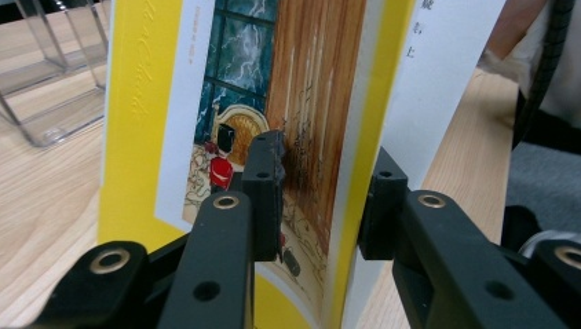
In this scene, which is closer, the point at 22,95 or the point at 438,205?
the point at 438,205

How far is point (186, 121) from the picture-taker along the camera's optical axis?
144 mm

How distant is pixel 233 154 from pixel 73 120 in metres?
0.20

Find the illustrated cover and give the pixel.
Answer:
[274, 102]

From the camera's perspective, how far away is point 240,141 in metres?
0.14

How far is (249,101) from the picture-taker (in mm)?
134

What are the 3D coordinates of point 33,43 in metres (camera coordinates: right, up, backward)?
(-0.309, 0.146, -0.357)

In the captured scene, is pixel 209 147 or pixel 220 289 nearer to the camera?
pixel 220 289

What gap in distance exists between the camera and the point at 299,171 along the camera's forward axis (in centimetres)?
10.3

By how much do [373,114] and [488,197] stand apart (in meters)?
0.21

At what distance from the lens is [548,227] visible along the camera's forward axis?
1.00 meters

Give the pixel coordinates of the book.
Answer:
(170, 114)

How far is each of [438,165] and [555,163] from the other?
1.41 m

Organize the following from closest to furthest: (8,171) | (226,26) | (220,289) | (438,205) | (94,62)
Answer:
(220,289) → (438,205) → (226,26) → (8,171) → (94,62)

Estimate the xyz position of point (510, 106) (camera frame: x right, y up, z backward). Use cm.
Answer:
(24.9, 6.6, -33.6)

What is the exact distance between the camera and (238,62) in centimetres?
13.1

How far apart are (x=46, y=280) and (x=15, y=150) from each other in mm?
126

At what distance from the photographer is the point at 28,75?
0.990 ft

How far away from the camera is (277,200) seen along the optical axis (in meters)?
0.09
